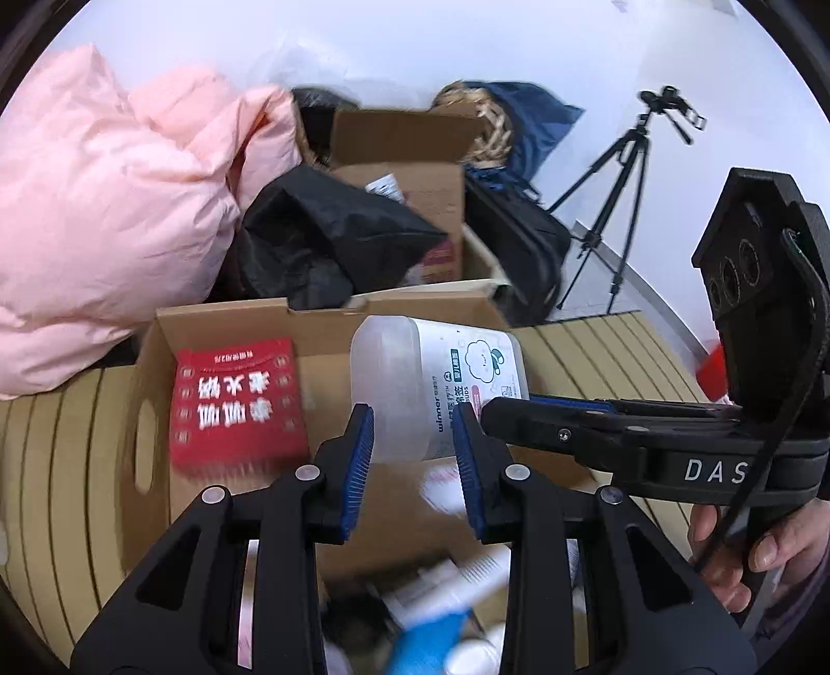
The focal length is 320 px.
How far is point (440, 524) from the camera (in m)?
0.202
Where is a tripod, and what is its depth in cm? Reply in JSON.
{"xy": [622, 172], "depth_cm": 67.6}
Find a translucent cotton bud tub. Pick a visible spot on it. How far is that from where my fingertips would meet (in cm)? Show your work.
Where the fingertips would meet: pixel (411, 413), depth ~ 13.1 cm
Translucent cotton bud tub: pixel (436, 374), depth ~ 12.0 cm
Ahead = object depth - fingertip depth = 12.0 - 13.1 = -1.1 cm
Right of the fingertips ~ 0.9 cm
Down from the fingertips ~ -1.8 cm
Straight-line distance = sqrt(ahead**2 + right**2 + down**2) = sqrt((-1.1)**2 + 0.9**2 + (-1.8)**2) = 2.3 cm
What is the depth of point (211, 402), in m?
0.193
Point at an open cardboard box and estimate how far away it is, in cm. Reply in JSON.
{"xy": [223, 311], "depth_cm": 21.7}
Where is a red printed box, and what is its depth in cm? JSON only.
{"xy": [239, 405], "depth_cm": 19.8}
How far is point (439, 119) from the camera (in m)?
0.314
